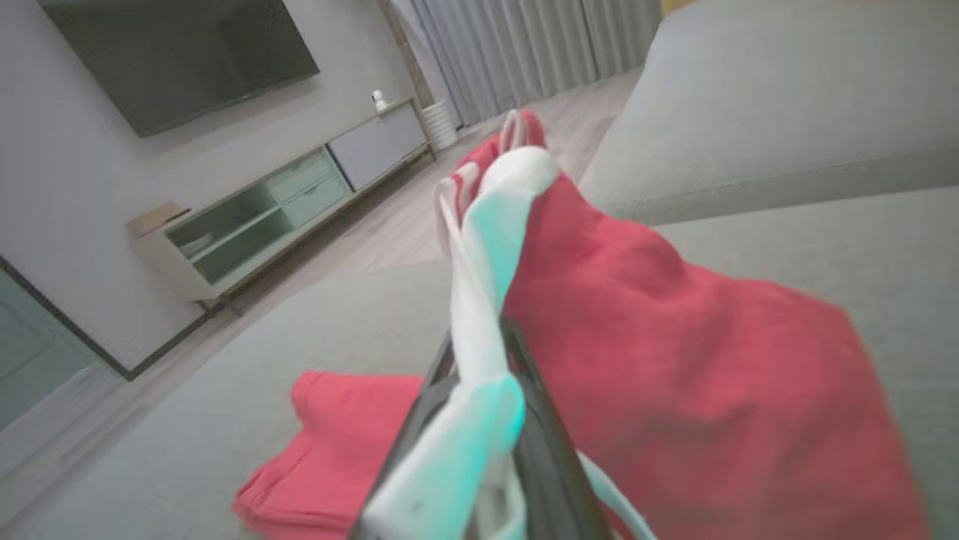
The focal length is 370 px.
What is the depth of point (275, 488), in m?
0.185
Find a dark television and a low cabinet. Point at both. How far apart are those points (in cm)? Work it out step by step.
Dark television: pixel (180, 53), depth ≈ 175.8 cm
Low cabinet: pixel (285, 202), depth ≈ 194.2 cm
Difference in the image plane ≈ 84.7 cm
Depth difference = 194.2 − 175.8 = 18.4 cm
Distance = √(difference in the image plane² + depth difference²) = √(84.7² + 18.4²) = 86.7 cm
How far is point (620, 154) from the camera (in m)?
0.527
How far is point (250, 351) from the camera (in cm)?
41.9
